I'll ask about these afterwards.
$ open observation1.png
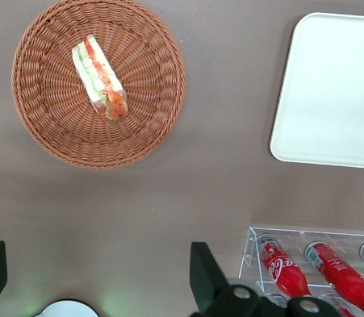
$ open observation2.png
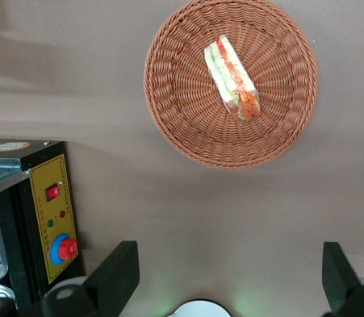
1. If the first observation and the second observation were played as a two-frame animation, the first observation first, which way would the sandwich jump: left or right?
Right.
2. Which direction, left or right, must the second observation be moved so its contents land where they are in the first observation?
Left.
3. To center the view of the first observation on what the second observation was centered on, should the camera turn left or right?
Left.
